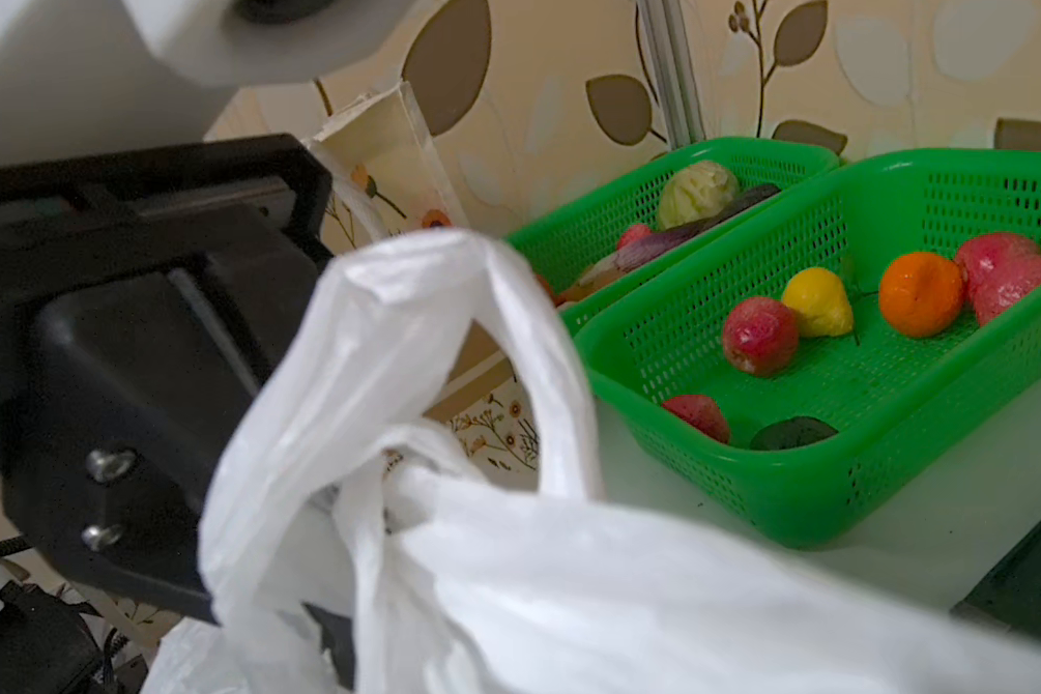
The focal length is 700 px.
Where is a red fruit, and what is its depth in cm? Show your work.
Position in the image: (756, 338)
Opposite edges: (722, 337), (798, 337)
Span in pixels = 798 - 722 = 76 px
Physical span: about 5.9 cm
Distance = focal length * physical span / span in pixels = 700 * 5.9 / 76 = 54.3 cm
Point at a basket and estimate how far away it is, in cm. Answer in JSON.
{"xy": [943, 195], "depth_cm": 58.8}
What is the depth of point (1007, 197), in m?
0.55
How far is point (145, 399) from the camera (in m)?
0.10
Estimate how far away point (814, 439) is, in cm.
40.7
